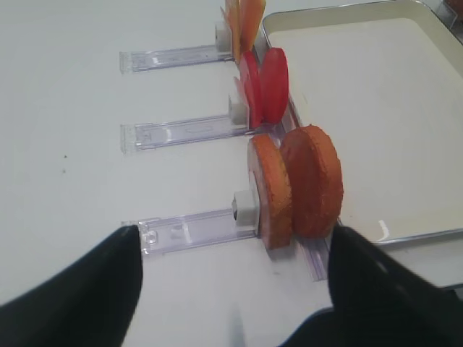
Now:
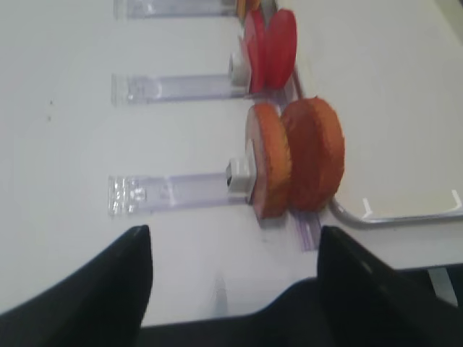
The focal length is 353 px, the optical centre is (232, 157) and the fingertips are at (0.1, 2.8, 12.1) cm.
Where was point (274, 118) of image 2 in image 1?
[271, 147]
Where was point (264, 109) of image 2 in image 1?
[261, 140]
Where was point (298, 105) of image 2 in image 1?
[294, 134]
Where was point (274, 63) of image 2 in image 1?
[269, 98]
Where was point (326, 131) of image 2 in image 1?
[321, 155]
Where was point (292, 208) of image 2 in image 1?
[300, 237]
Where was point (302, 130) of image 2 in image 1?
[300, 158]
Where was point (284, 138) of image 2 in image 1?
[282, 165]
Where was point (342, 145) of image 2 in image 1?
[338, 167]
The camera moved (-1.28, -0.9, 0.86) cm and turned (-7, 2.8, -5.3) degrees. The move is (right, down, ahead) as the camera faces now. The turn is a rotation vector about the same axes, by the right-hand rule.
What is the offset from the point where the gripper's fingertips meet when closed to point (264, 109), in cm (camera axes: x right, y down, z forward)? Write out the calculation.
Same point in image 1: (261, 140)
Lens distortion: small
With the camera's turn undone = (261, 140) rotated by (7, -2.8, 5.3) degrees = (247, 98)
Shift in x = 247 - 264 = -17 px
Pixels from centre = 247 - 232 = 15 px
Depth = (focal length * move right - pixels from centre * move ahead) / shift = (353 * (-1.28) - 15 * 0.86) / (-17) = (-451.84 - 12.9) / (-17) = -464.74 / (-17) = 27.3 cm
Right of the camera = (x - centre x) * depth / focal length = (264 - 232) * 27.3 / 353 = 2.5 cm
Down from the camera = (y - centre y) * depth / focal length = (109 - 157) * 27.3 / 353 = -3.7 cm
From the fingertips = (right, down, depth) - fingertips = (2.5, -3.7, 27.3) - (0.1, 2.8, 12.1) = (2.4, -6.5, 15.2) cm
Is that point where the fingertips would close? no
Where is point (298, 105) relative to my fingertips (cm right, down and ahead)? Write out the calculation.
Same point in image 1: (294, 134)
Lens distortion: small
With the camera's turn undone = (294, 134) rotated by (7, -2.8, 5.3) degrees = (281, 96)
Shift in x = 281 - 298 = -17 px
Pixels from centre = 281 - 232 = 49 px
Depth = (focal length * move right - pixels from centre * move ahead) / shift = (353 * (-1.28) - 49 * 0.86) / (-17) = (-451.84 - 42.14) / (-17) = -493.98 / (-17) = 29.1 cm
Right of the camera = (x - centre x) * depth / focal length = (298 - 232) * 29.1 / 353 = 5.4 cm
Down from the camera = (y - centre y) * depth / focal length = (105 - 157) * 29.1 / 353 = -4.3 cm
From the fingertips = (right, down, depth) - fingertips = (5.4, -4.3, 29.1) - (0.1, 2.8, 12.1) = (5.3, -7.1, 17.0) cm
Is that point where the fingertips would close? no
